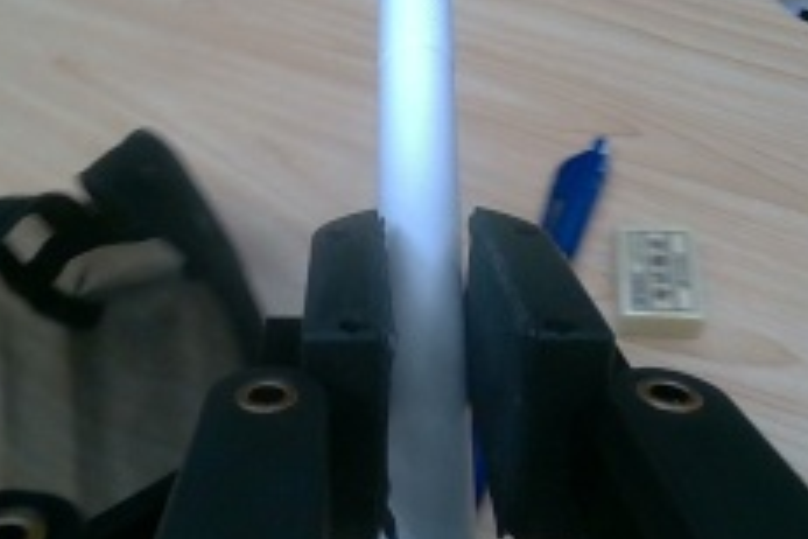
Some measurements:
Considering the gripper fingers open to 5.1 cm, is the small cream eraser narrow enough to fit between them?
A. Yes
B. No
A. Yes
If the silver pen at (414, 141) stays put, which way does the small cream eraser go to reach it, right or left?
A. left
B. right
A. left
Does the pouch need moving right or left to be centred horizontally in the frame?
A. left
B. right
B. right
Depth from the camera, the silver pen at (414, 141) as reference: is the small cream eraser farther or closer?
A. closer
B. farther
B. farther
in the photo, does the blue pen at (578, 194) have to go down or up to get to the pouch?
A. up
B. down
B. down
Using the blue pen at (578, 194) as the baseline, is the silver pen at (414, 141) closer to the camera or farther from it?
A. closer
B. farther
A. closer
